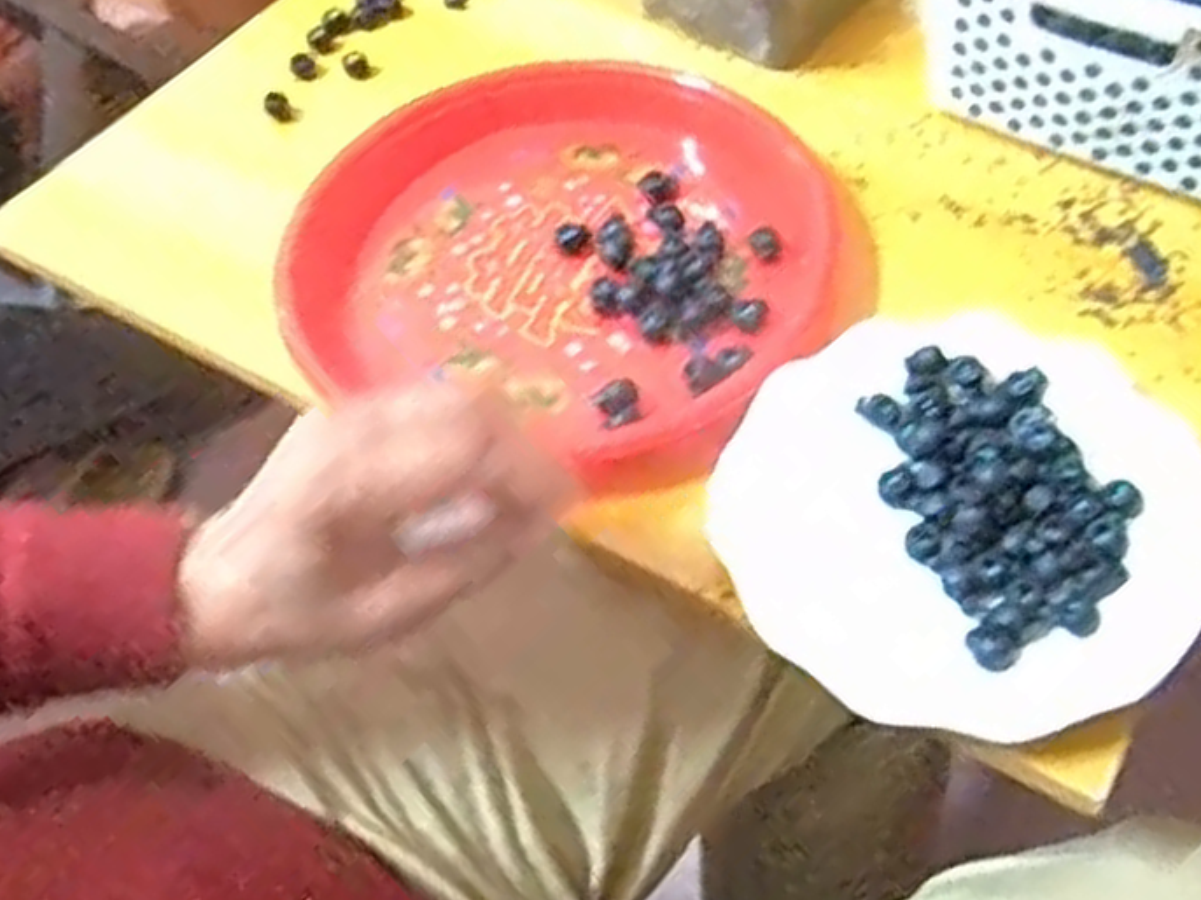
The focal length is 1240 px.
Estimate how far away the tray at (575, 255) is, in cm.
59.1
